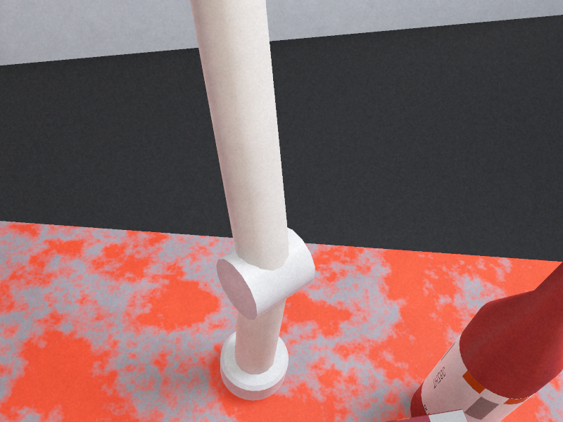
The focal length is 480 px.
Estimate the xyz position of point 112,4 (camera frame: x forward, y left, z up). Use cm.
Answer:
(230.3, 81.0, 98.9)

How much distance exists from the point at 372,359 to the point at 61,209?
1516 millimetres

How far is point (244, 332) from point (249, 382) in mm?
86

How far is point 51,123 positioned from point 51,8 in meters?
0.58

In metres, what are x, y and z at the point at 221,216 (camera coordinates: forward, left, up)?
(1.823, 0.228, -0.023)

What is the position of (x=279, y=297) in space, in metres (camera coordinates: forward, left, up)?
(0.393, 0.002, -0.071)

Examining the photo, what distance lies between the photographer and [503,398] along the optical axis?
1.345 ft

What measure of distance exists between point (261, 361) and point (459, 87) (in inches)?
97.42

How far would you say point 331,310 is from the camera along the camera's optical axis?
622 millimetres

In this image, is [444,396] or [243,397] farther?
[243,397]

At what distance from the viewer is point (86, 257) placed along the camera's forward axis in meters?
0.64

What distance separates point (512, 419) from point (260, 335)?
32.3 centimetres

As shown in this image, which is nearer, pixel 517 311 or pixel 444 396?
pixel 517 311

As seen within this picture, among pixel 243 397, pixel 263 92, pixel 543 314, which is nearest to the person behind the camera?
pixel 263 92

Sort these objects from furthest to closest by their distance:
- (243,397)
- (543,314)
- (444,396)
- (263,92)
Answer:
(243,397) → (444,396) → (543,314) → (263,92)

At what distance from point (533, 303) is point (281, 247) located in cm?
19.6

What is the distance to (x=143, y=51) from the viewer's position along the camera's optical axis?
253.0cm

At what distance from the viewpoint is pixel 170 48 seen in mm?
2566

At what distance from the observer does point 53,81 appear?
2289mm

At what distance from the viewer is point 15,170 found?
6.165ft

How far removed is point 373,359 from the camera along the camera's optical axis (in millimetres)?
581

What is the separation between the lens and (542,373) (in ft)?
1.24
